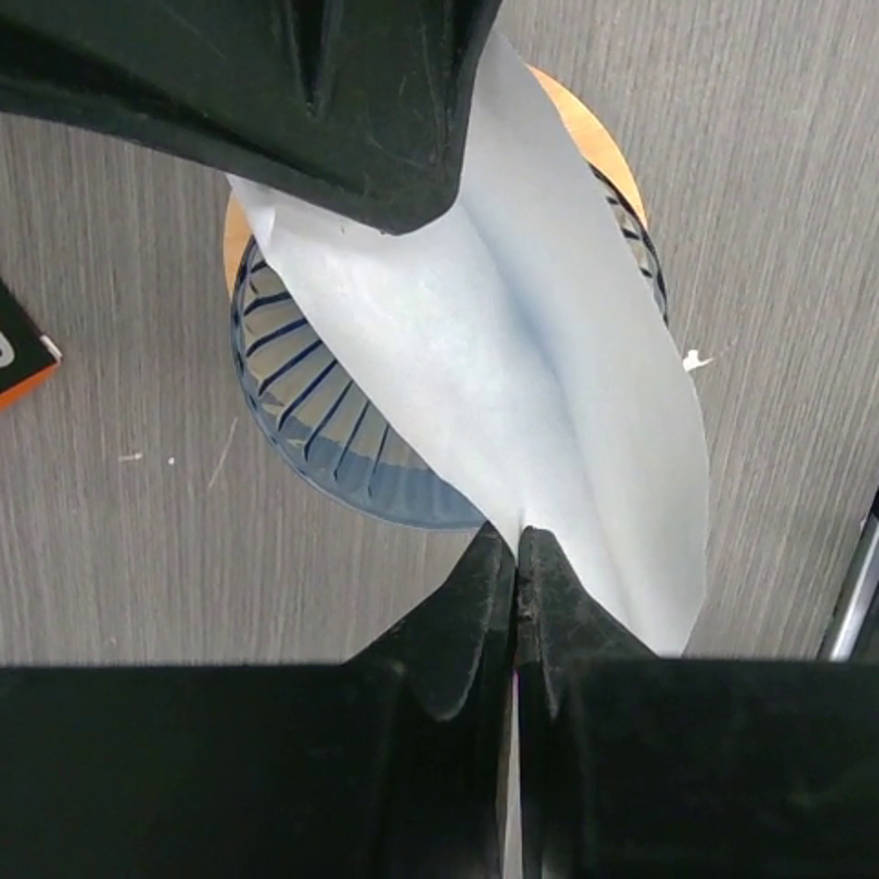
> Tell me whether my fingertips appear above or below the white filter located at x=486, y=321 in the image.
Below.
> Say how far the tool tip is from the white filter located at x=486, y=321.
41 millimetres.
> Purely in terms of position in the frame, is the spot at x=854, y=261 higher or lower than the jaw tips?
Higher.
